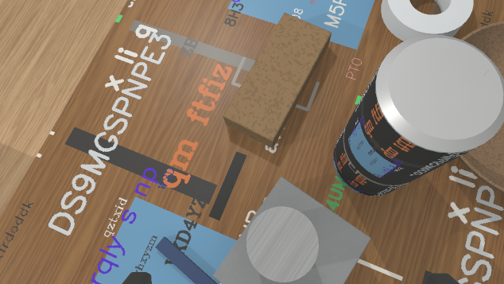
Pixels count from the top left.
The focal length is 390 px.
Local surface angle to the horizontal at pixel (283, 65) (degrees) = 0
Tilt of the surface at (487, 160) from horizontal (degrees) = 0
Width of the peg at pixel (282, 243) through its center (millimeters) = 32
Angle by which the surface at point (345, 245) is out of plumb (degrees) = 90
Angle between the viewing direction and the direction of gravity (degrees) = 16
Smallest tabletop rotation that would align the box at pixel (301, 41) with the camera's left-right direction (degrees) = 61
